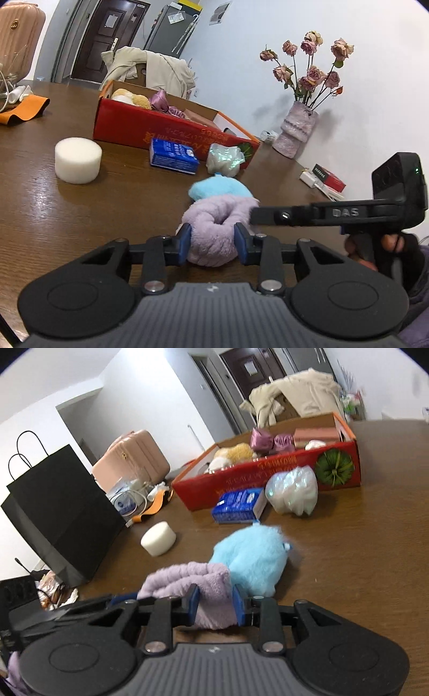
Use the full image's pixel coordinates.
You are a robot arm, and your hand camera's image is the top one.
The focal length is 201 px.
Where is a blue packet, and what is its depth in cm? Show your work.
Location: (172, 156)
Endpoints: (150, 151), (198, 162)
Size in the image = sqrt((198 - 150)**2 + (162 - 151)**2) = 49 px
Physical size ~ 7.7 cm
Distance from the camera = focal length * physical size / size in the image = 201 * 7.7 / 49 = 31.6 cm
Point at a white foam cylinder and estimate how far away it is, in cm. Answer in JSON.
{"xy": [77, 159], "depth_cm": 17.6}
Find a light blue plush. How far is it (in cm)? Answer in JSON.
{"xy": [216, 188], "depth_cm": 25.1}
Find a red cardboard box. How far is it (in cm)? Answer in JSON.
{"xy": [171, 128], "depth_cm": 31.9}
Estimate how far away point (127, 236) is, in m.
0.167
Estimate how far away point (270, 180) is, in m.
0.470
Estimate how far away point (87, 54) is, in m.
3.078
